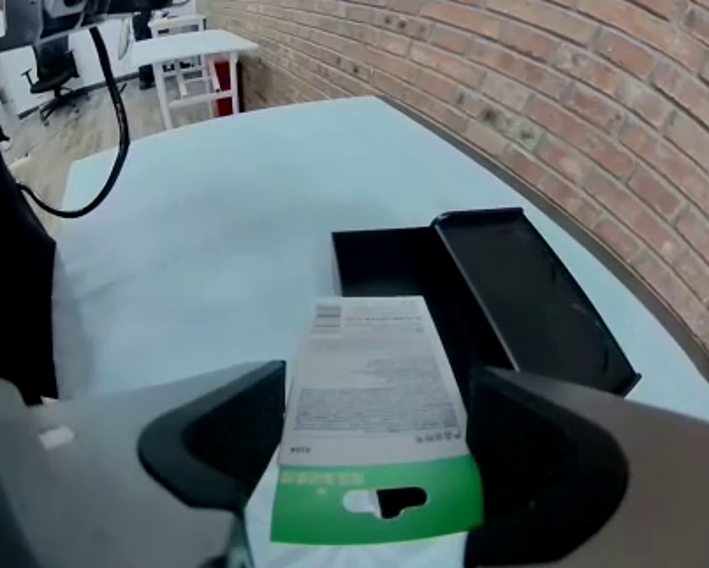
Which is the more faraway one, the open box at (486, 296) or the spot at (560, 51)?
The spot at (560, 51)
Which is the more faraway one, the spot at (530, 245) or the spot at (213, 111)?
The spot at (213, 111)
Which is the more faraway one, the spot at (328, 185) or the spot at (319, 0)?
The spot at (319, 0)
